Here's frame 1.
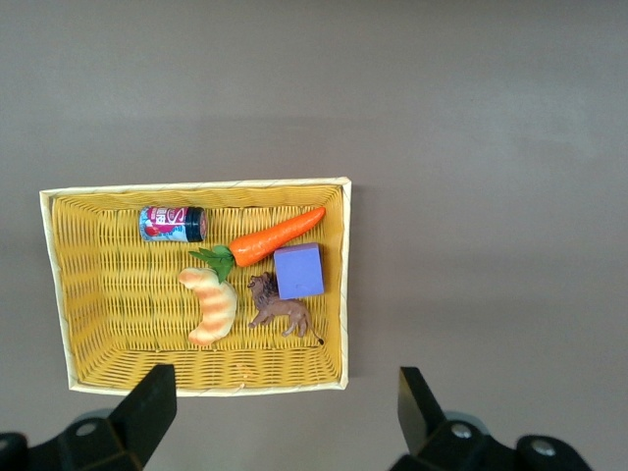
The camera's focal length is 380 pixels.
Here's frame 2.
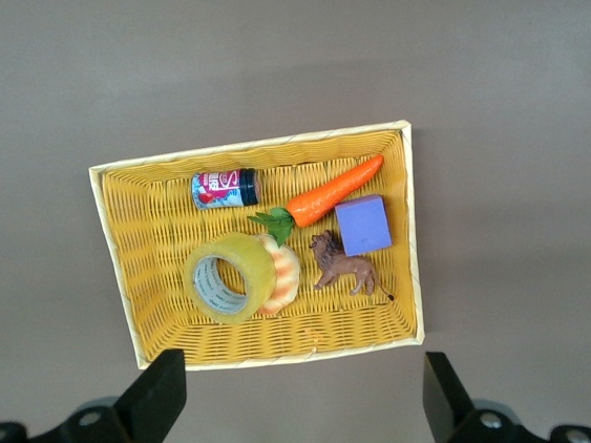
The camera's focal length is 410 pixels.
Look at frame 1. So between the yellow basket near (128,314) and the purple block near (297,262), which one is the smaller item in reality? purple block
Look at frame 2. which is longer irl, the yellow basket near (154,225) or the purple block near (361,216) yellow basket
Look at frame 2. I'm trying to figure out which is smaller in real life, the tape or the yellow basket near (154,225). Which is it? tape
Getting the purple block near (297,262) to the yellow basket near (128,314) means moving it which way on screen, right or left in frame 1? left
